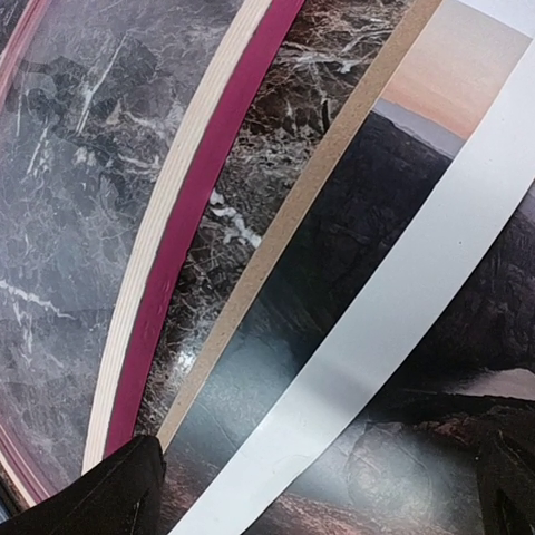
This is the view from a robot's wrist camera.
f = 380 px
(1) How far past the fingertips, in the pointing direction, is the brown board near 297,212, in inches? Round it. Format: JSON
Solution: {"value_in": 3}
